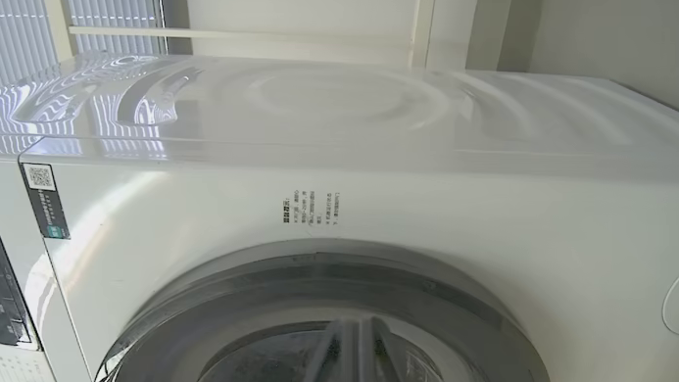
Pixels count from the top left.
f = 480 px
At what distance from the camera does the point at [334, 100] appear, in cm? 51.0
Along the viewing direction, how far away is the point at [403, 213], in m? 0.373
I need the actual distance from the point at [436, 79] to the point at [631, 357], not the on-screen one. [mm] 378
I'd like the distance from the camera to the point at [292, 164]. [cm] 36.5
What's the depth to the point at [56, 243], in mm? 389
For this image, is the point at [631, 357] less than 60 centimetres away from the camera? Yes
